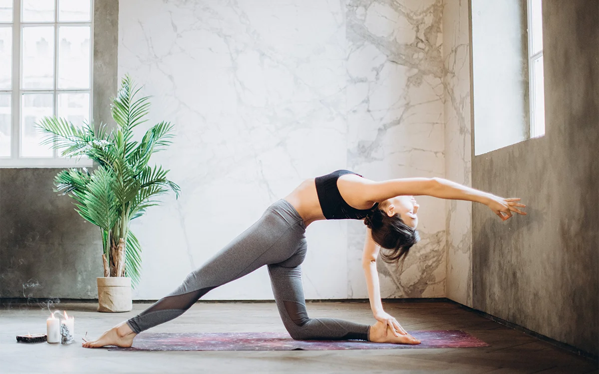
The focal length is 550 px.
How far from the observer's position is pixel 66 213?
4.31 meters

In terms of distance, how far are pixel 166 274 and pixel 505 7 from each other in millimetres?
3052

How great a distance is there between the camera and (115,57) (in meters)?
4.38

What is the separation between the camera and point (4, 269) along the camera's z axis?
426 cm

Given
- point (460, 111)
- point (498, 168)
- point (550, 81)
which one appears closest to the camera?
point (550, 81)

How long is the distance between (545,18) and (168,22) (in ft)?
9.41

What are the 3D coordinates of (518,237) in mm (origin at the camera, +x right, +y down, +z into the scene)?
(1131, 261, 2859)

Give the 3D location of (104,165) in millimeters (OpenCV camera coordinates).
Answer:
(-1385, -154, 3941)

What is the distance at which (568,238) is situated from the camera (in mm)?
2367

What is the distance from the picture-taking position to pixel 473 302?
357 cm

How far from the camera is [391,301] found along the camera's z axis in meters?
4.18

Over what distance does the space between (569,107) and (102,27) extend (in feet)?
11.5

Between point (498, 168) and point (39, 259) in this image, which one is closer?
point (498, 168)

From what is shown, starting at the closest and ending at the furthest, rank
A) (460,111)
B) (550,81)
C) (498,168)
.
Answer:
(550,81)
(498,168)
(460,111)

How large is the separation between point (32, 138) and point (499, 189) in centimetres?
360

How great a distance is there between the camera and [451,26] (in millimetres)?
4148

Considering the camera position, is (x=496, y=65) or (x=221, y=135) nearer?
(x=496, y=65)

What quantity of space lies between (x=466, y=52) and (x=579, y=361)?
231 cm

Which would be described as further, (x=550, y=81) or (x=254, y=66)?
(x=254, y=66)

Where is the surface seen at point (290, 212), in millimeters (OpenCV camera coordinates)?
(-40, 111, 2391)

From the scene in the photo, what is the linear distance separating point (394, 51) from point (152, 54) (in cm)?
190

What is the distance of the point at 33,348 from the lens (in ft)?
7.88

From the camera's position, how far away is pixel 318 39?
436 cm
